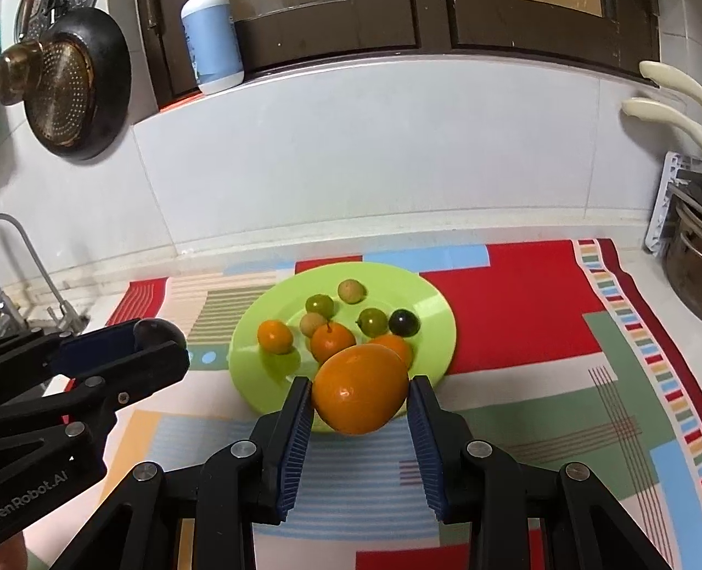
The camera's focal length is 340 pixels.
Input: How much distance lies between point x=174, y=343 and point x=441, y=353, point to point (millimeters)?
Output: 212
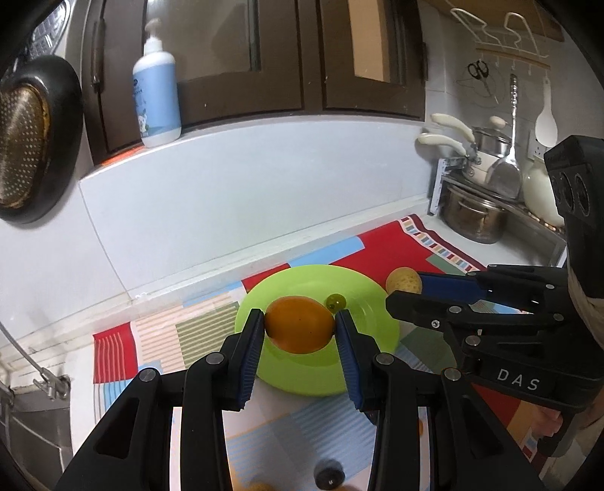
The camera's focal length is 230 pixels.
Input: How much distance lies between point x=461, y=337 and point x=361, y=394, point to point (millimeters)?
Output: 57
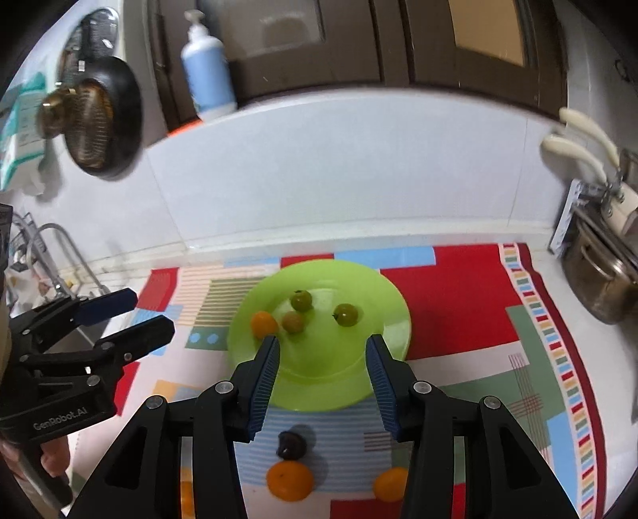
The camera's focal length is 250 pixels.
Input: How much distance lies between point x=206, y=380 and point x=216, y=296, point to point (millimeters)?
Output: 145
